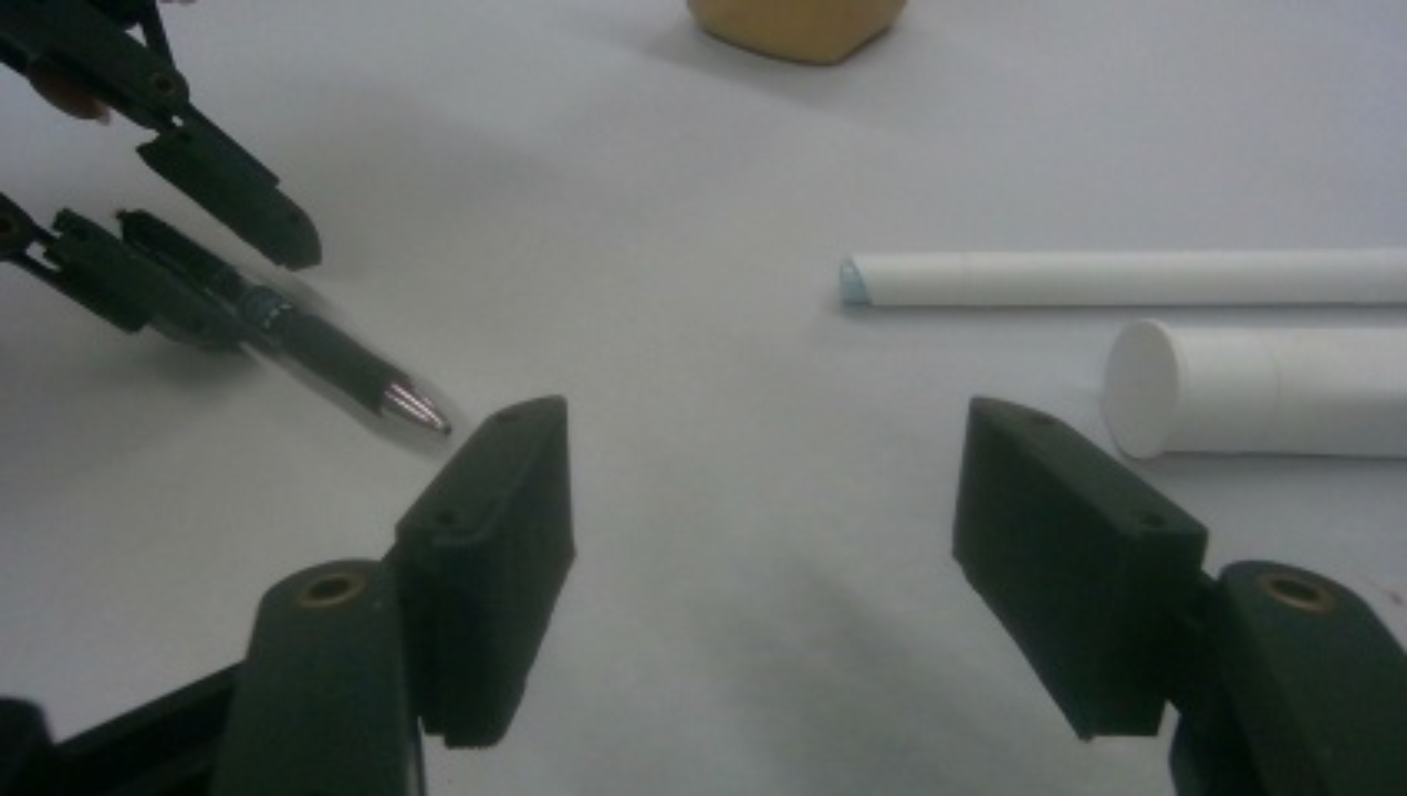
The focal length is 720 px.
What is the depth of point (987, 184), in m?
0.21
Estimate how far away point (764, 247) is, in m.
0.20
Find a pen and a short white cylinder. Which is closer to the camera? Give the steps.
Pen: pixel (333, 356), depth: about 16.4 cm
Short white cylinder: pixel (1212, 389), depth: about 13.1 cm
Comparison: 13.1 < 16.4
Closer: short white cylinder
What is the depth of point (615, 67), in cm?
27.1
